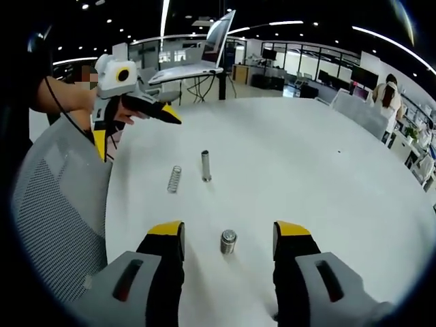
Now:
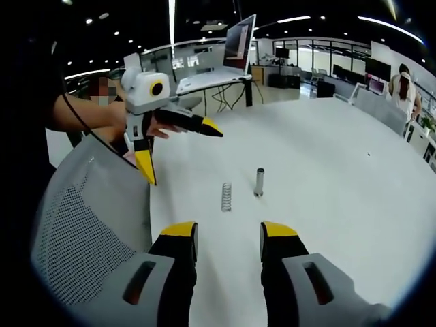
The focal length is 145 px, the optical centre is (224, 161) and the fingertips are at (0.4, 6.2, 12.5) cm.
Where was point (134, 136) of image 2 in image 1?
[96, 117]
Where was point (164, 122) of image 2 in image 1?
[130, 108]
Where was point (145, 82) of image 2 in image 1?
[113, 68]
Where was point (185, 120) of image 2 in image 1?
[148, 107]
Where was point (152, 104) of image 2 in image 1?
[119, 89]
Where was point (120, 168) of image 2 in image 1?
[86, 148]
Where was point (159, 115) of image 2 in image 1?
[125, 101]
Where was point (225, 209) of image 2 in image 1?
[170, 191]
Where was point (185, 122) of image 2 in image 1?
[148, 109]
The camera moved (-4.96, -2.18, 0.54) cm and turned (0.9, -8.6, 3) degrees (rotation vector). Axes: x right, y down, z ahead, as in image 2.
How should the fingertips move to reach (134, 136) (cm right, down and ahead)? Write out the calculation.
Same point in image 1: (96, 117)
Lens distortion: too large to triangulate
Depth by eye ≈ 18.7 cm
Right of the camera ≈ -13.6 cm
Down from the camera ≈ -3.8 cm
Offset = (right, down, depth) − fingertips = (-13.6, -3.8, 18.7) − (0.4, 6.2, 12.5) = (-14.0, -10.0, 6.2) cm
Is that point where the fingertips would close? no
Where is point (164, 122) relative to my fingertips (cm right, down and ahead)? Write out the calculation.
Same point in image 1: (130, 108)
Lens distortion: too large to triangulate
Depth by eye ≈ 26.1 cm
Right of the camera ≈ -11.7 cm
Down from the camera ≈ -7.6 cm
Offset = (right, down, depth) − fingertips = (-11.7, -7.6, 26.1) − (0.4, 6.2, 12.5) = (-12.1, -13.8, 13.6) cm
Is that point where the fingertips would close? no
